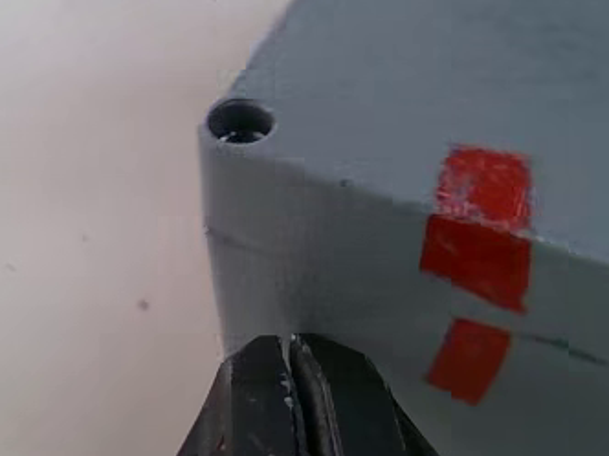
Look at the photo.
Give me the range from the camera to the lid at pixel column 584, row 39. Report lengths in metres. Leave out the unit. 0.092
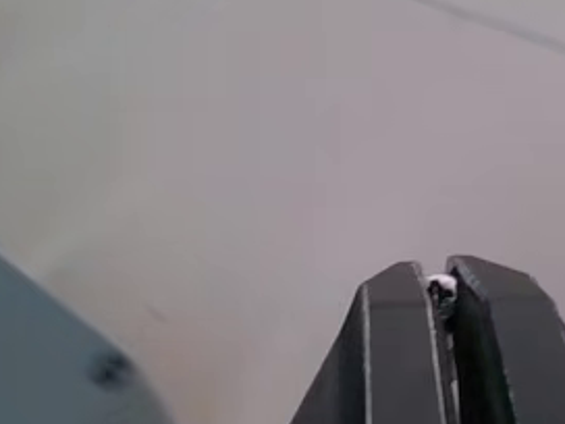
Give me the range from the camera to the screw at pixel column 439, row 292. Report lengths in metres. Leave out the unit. 0.083
